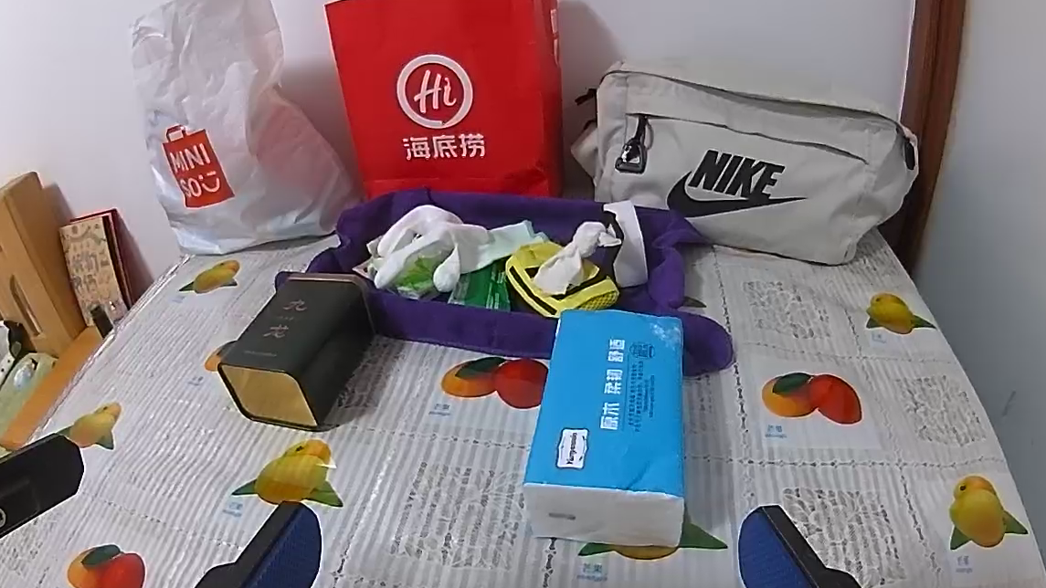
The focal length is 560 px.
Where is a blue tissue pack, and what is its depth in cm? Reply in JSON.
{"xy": [602, 474], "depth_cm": 29.4}
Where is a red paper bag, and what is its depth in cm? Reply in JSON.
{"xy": [450, 69], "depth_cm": 52.5}
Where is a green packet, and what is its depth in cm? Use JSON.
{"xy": [480, 288], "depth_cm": 49.6}
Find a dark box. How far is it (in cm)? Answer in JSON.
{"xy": [288, 366], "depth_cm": 37.1}
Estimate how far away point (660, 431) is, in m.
0.311
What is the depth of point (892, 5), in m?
0.509
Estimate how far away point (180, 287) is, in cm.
58.6
